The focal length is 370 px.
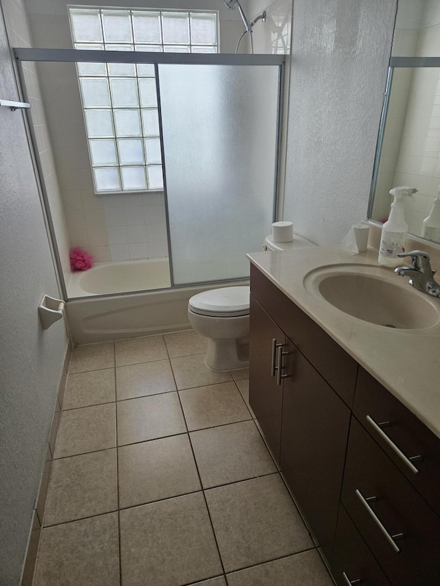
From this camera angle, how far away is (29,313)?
5.32 ft

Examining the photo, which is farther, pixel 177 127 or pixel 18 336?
pixel 177 127

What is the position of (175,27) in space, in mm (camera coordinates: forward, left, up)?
(3002, 356, 2132)

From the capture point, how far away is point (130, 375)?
92.0 inches

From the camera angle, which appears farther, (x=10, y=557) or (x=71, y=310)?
(x=71, y=310)

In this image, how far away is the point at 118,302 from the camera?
2664mm

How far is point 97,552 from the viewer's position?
1.33 metres

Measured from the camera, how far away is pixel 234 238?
271 centimetres

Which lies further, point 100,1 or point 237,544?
point 100,1

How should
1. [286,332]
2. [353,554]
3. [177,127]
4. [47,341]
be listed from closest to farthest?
[353,554], [286,332], [47,341], [177,127]

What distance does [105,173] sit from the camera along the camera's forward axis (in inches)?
129

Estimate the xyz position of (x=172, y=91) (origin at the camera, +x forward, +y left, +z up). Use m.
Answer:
(2.26, 0.29, 1.22)

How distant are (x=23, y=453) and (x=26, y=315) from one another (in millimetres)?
545

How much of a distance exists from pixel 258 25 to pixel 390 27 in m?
1.56

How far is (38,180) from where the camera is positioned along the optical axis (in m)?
2.24

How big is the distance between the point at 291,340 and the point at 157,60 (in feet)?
6.03

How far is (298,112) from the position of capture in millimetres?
2234

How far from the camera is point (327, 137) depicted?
1.95 metres

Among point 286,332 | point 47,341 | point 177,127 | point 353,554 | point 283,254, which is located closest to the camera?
point 353,554

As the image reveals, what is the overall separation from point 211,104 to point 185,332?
5.16ft

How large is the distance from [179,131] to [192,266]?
904 millimetres

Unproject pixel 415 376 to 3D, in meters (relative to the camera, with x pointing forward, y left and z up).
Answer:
(0.80, -0.42, -0.18)

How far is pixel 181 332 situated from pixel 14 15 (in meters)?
2.24
